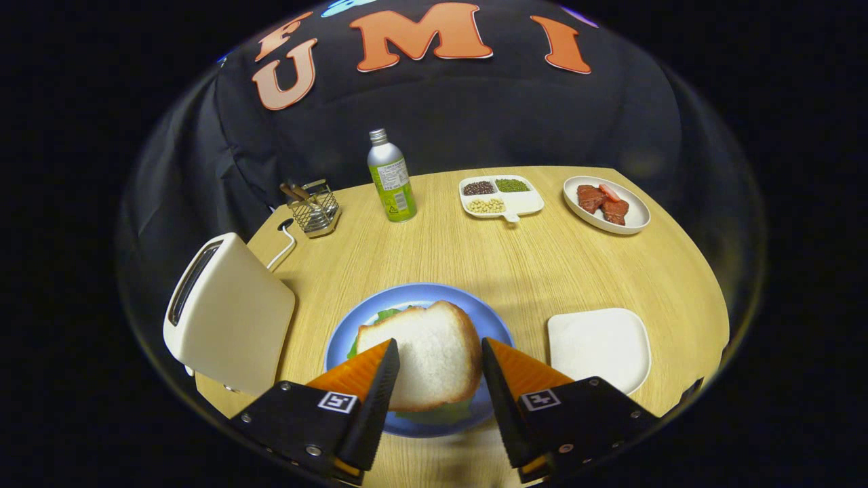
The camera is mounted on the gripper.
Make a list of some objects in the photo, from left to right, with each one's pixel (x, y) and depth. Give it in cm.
metal wire utensil basket: [319, 214], 40.4 cm
green aluminum bottle: [386, 162], 33.1 cm
sandwich: [439, 346], 14.3 cm
blue plate: [487, 322], 22.0 cm
white divided plate: [517, 204], 40.3 cm
red meat: [590, 197], 36.9 cm
red meat: [614, 212], 34.0 cm

